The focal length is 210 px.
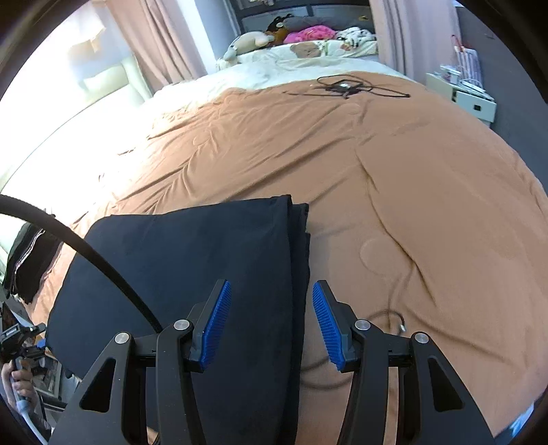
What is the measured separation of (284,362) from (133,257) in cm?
26.0

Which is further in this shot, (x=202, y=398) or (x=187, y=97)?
(x=187, y=97)

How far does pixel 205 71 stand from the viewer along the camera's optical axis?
1172 millimetres

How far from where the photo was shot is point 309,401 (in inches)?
5.87

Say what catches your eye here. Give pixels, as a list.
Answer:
- bed [394,164]

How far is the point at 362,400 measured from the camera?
0.137 feet

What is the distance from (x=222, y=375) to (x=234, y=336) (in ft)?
0.134

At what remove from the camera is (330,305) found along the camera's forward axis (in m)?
0.091

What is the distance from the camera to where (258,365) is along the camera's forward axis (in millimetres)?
162

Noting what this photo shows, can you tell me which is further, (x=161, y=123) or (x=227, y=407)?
(x=161, y=123)

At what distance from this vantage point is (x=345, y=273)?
0.762 ft

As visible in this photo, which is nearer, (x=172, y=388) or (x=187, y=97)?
(x=172, y=388)

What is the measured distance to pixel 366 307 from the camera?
0.198m

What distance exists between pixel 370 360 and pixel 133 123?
1.132 m

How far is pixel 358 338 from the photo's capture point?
0.070m

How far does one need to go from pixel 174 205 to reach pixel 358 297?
0.375 meters

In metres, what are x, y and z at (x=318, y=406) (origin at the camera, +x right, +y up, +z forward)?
(0.042, -0.160, 0.143)

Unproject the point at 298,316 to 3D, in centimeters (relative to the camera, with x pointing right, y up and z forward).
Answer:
(2.6, -8.3, 19.5)
